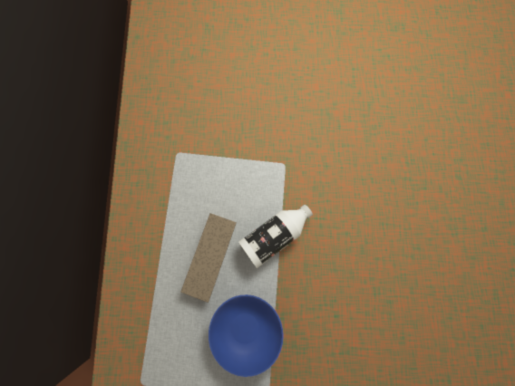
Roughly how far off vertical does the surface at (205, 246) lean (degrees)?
90
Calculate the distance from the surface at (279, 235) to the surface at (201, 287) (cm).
21
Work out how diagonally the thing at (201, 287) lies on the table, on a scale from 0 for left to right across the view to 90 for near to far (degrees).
71
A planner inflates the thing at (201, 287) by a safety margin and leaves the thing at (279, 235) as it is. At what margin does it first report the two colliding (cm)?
2
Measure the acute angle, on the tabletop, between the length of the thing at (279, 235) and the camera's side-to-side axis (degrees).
36
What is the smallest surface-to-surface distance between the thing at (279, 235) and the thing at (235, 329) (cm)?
6
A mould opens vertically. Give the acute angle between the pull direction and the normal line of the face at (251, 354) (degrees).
40
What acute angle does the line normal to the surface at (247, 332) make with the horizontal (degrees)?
90
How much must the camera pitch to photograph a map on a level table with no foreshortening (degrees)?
10
